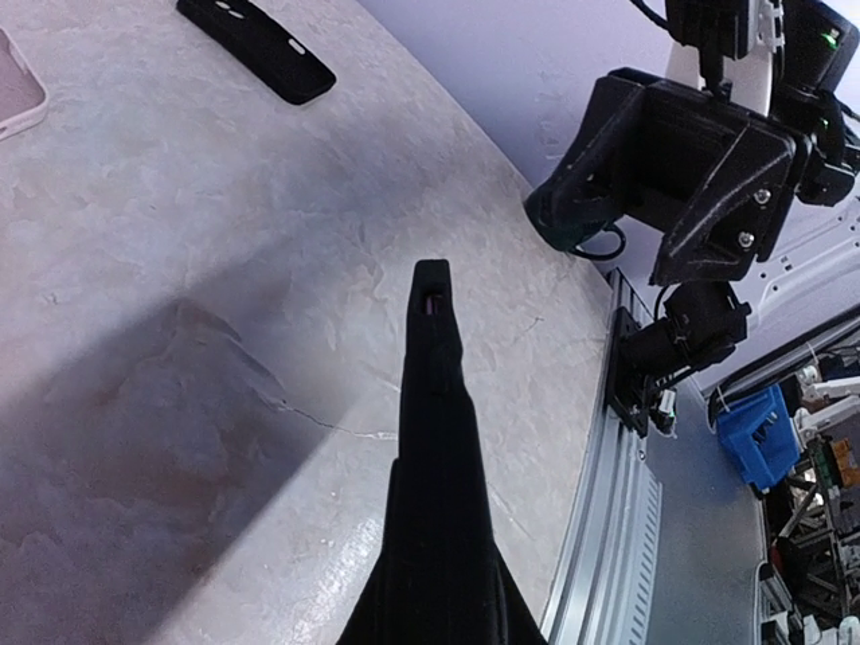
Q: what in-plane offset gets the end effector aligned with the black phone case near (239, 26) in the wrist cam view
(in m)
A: left 0.159 m; up 0.169 m
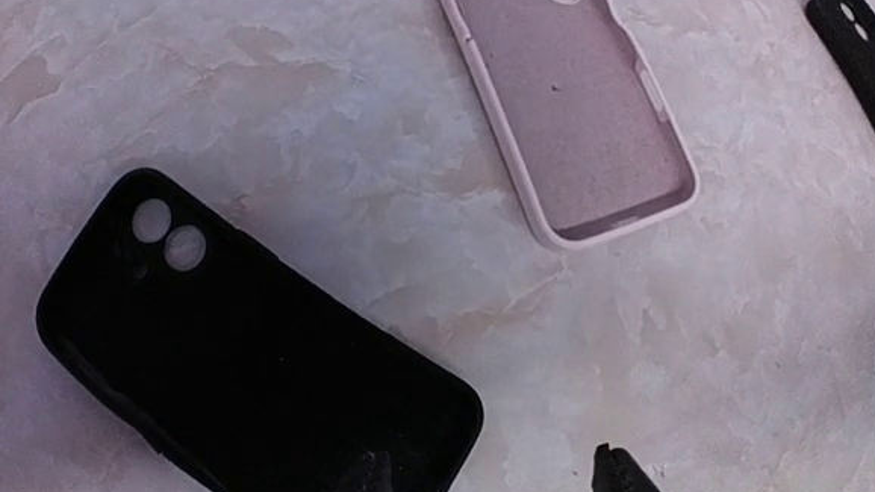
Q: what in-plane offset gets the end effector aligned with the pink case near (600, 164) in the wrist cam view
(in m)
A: right 0.045 m; up 0.011 m
